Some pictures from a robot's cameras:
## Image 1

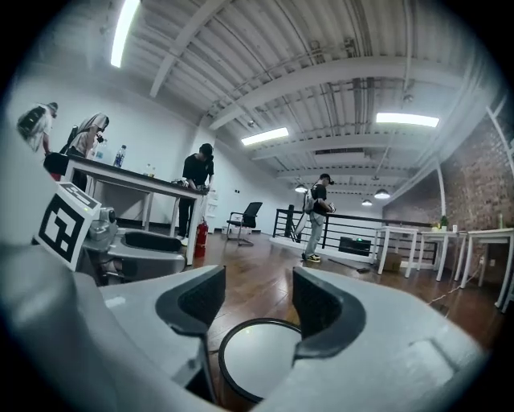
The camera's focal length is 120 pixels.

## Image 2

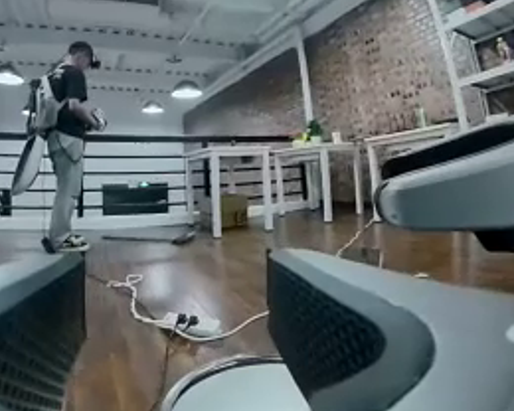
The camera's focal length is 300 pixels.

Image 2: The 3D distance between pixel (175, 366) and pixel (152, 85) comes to 580 centimetres.
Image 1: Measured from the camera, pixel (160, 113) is 178 centimetres away.
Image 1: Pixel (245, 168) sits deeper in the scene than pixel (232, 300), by 334 centimetres.
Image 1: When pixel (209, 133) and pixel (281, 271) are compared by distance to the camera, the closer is pixel (281, 271).
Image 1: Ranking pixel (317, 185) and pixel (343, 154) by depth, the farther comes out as pixel (343, 154).
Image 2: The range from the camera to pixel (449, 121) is 259 centimetres.
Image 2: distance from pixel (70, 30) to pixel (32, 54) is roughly 134 centimetres
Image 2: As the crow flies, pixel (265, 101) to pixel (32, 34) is 407 centimetres.
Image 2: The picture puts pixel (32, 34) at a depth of 322 centimetres.
